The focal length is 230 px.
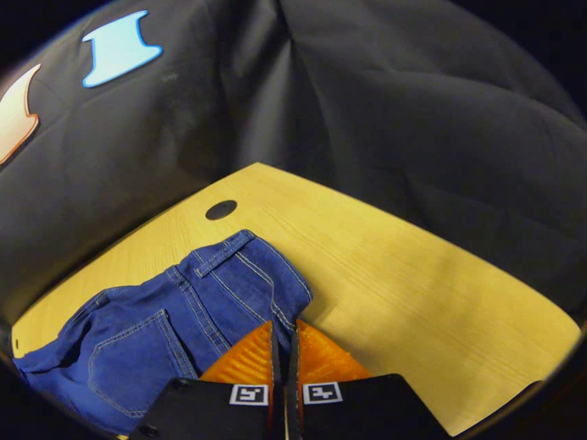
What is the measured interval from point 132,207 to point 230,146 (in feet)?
0.88

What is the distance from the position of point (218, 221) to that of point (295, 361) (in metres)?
0.29

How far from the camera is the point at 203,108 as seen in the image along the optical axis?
37.8cm

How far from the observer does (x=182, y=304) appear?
0.20 m

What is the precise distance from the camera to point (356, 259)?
0.23m

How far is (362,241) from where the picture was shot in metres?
0.25

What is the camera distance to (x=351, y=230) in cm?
27.0

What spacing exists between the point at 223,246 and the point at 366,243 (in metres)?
0.17

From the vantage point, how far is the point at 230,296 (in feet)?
0.64

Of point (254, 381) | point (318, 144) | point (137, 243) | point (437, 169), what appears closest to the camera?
point (254, 381)

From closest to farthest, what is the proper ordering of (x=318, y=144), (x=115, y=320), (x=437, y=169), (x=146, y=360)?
1. (x=146, y=360)
2. (x=115, y=320)
3. (x=437, y=169)
4. (x=318, y=144)

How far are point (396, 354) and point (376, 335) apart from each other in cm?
2.8

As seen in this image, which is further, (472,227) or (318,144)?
(318,144)

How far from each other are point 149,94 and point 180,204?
10.75 inches

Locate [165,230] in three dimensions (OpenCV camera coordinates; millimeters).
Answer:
(-228, 20, 348)

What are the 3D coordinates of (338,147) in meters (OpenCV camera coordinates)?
(0.133, -0.244, 0.612)

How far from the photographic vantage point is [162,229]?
1.167 ft

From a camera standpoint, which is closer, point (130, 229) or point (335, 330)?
point (335, 330)

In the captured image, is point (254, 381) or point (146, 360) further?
point (146, 360)

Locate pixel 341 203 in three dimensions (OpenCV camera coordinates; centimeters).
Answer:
(7.2, -2.8, 32.2)

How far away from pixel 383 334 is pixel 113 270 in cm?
42.7

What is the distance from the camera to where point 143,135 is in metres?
0.31

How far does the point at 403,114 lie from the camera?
453mm
